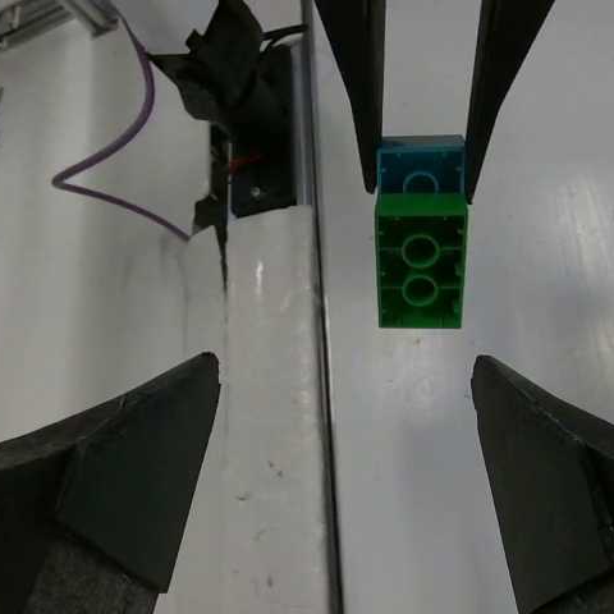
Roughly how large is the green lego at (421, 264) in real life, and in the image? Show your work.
Real span ≈ 5.0 cm
Endpoints: (421, 193), (421, 328)
Span in pixels = 328 - 193 = 135 px
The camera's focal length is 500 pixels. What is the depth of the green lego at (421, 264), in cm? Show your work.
Distance from the camera = focal length · real span / span in pixels = 500 · 5.0 / 135 = 18.5 cm
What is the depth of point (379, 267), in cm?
18.1
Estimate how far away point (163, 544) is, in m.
0.11
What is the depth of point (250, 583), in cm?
39.0
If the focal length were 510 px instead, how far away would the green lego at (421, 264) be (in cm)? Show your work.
Distance from the camera = focal length · real span / span in pixels = 510 · 5.0 / 135 = 18.9 cm
